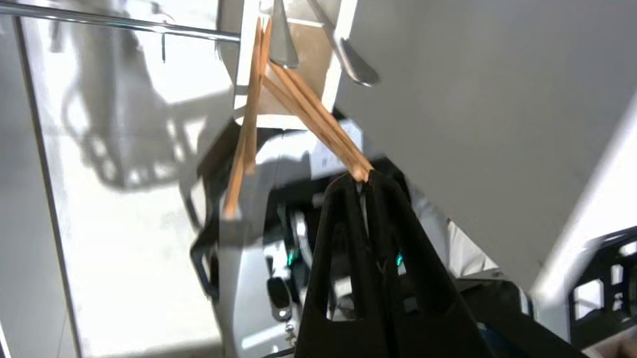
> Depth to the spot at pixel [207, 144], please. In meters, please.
It's roughly 0.961 m from the lens.
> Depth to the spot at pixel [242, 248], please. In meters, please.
It's roughly 0.820 m from the lens.
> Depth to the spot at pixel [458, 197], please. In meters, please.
It's roughly 0.300 m from the lens.
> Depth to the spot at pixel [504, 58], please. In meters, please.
It's roughly 0.248 m from the lens.
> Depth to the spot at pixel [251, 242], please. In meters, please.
It's roughly 0.825 m from the lens.
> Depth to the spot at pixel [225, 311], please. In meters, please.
It's roughly 0.897 m from the lens.
